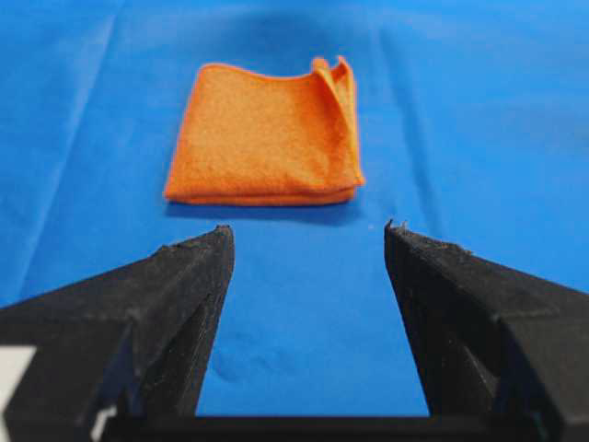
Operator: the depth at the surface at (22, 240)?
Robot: 428 mm.
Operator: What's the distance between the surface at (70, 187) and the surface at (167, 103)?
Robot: 119 mm.
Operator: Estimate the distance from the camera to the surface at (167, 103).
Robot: 524 mm.
